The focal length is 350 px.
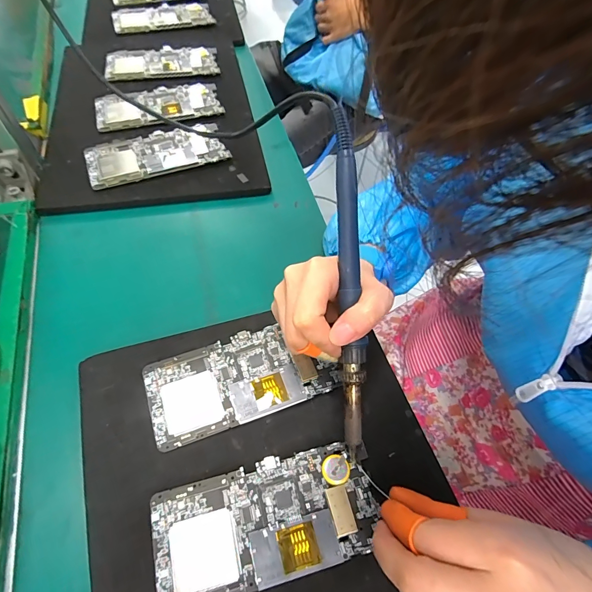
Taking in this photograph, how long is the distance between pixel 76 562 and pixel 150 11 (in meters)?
0.747

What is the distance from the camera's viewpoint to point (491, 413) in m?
0.335

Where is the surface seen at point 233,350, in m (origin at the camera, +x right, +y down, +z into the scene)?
(-0.053, 0.048, 0.291)

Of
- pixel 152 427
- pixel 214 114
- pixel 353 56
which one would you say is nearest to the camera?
pixel 152 427

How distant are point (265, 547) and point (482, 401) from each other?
255mm

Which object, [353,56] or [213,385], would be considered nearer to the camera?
[213,385]

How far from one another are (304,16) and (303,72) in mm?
148

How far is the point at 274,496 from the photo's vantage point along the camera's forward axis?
0.760 feet

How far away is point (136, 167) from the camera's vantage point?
15.76 inches

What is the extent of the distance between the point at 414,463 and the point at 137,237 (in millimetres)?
340

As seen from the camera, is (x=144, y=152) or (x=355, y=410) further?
(x=144, y=152)

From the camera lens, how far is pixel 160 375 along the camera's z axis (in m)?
0.276

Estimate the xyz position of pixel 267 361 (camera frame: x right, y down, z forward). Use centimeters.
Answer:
(-2.4, 5.7, 28.7)

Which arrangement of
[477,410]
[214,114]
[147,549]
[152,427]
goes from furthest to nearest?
[214,114], [477,410], [152,427], [147,549]

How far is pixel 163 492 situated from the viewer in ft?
0.755

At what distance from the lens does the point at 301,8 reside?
0.876 metres

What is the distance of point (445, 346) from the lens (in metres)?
0.408

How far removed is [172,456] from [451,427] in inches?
11.65

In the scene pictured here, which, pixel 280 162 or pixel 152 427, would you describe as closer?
pixel 152 427

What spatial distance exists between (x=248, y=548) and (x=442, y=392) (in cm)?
27.4

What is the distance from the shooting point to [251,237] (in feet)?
1.325

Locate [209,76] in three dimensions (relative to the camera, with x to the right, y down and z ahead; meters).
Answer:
(-0.119, -0.301, 0.513)

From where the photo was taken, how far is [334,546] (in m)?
0.215
